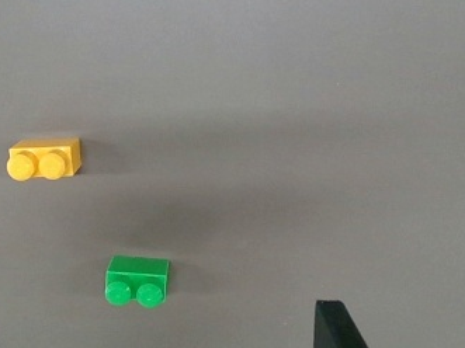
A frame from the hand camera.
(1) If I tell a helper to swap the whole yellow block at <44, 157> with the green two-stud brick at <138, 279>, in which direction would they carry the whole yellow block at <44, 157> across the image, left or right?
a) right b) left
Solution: a
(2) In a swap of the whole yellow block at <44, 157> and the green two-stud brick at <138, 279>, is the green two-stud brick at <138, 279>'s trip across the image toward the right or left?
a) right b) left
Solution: b
